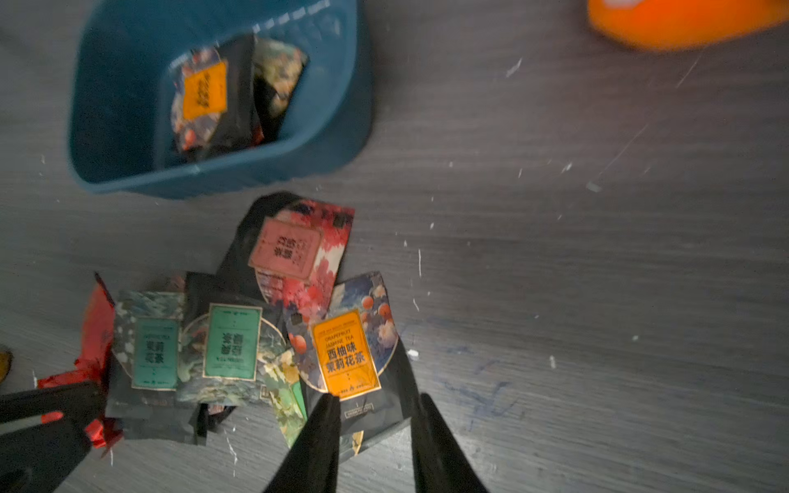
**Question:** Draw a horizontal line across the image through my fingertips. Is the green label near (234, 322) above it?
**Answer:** Yes.

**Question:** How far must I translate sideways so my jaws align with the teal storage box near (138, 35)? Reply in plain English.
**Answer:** 21.8 centimeters left.

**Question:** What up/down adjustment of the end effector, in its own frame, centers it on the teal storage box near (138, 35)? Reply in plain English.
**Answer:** Move the gripper 13.6 centimeters up.

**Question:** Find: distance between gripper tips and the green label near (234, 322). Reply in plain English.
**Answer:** approx 15.2 centimeters

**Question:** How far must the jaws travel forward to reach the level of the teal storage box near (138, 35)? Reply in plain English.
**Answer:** Close to 23.1 centimeters.

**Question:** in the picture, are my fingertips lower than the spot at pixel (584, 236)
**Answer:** Yes.

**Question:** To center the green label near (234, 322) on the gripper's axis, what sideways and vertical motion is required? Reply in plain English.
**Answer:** It's 11.0 centimeters left and 4.8 centimeters down in the gripper's frame.

